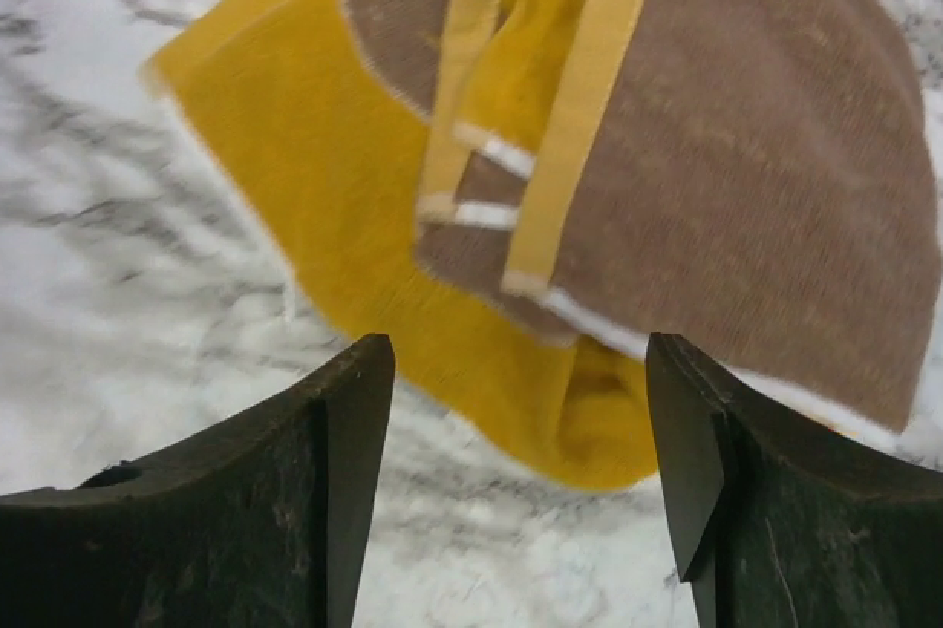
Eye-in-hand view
Query: whats the distance to the towel at (296, 80) from the gripper fingers
Result: roughly 130 mm
